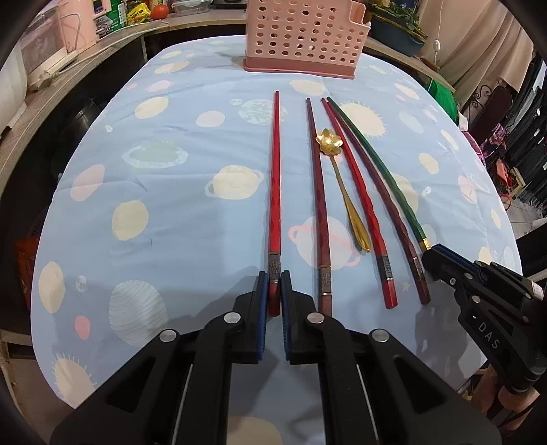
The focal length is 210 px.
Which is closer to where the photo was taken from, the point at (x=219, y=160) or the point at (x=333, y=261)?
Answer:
The point at (x=333, y=261).
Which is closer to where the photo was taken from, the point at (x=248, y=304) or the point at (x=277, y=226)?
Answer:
The point at (x=248, y=304).
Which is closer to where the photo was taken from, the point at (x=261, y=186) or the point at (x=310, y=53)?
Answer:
The point at (x=261, y=186).
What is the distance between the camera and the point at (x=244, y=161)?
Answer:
Approx. 169 mm.
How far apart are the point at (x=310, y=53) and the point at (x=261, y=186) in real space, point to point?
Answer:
Approx. 242 mm.
